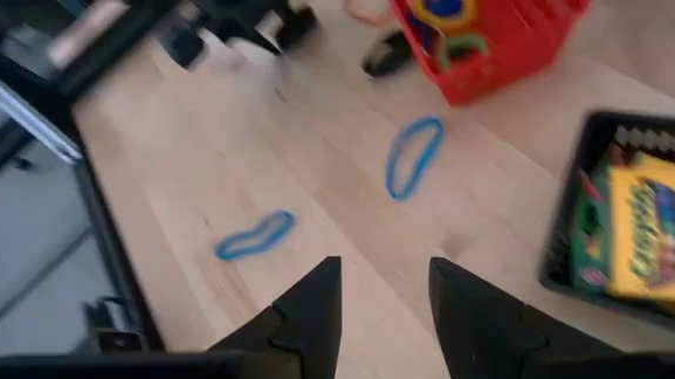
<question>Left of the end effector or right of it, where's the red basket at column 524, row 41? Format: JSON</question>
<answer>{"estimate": "right"}</answer>
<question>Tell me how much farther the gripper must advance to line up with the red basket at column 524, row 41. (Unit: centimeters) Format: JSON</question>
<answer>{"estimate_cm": 18.9}</answer>
